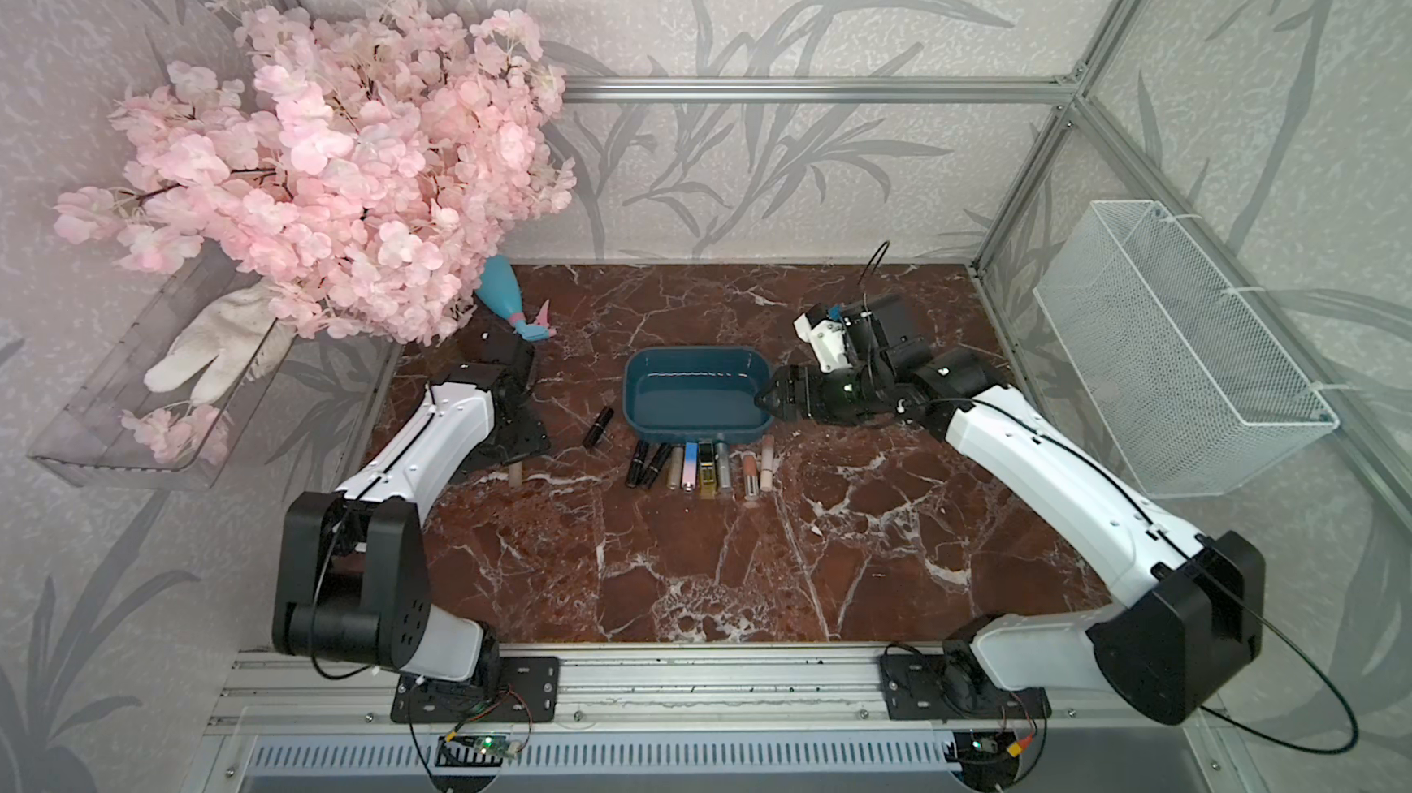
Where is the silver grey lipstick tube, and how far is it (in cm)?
(722, 454), 94.5 cm
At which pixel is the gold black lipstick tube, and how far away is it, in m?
(708, 448), 0.946 m
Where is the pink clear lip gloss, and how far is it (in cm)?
(749, 460), 94.4 cm
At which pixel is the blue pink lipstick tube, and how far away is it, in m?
(690, 453), 0.943 m
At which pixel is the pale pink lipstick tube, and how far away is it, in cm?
(768, 443), 96.6 cm
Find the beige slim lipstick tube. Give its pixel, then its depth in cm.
(676, 453), 94.9 cm
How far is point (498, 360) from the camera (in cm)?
71.8
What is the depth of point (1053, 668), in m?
0.550
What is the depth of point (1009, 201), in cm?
114.0
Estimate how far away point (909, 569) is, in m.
0.850
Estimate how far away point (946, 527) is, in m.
0.889
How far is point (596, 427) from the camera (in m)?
0.975
